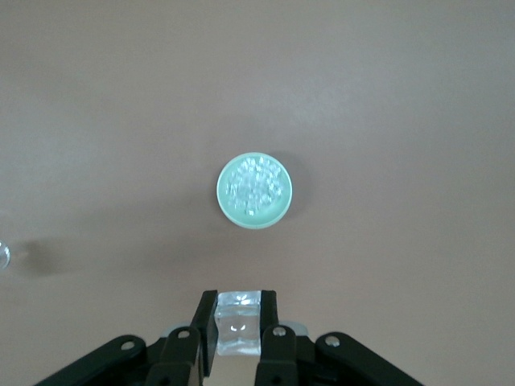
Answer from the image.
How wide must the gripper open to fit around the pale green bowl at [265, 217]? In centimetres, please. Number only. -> 13.7
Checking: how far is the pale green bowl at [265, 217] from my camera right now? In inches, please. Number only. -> 23.1
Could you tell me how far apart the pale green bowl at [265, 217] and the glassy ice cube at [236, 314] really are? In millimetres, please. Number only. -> 442
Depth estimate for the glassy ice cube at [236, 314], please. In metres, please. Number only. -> 0.145
